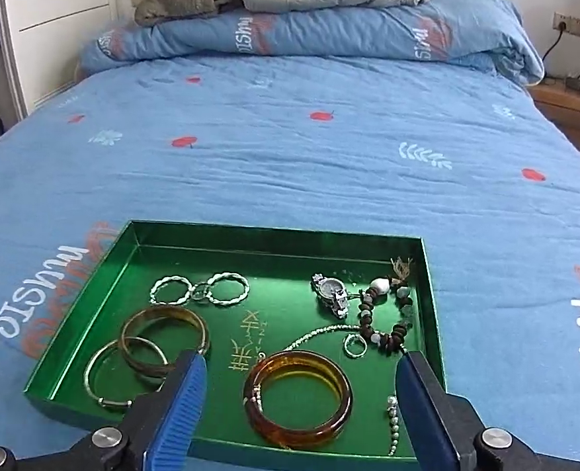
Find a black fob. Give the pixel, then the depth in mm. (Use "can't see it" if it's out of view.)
can't see it
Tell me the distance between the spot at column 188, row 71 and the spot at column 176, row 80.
I'd say 101 mm.
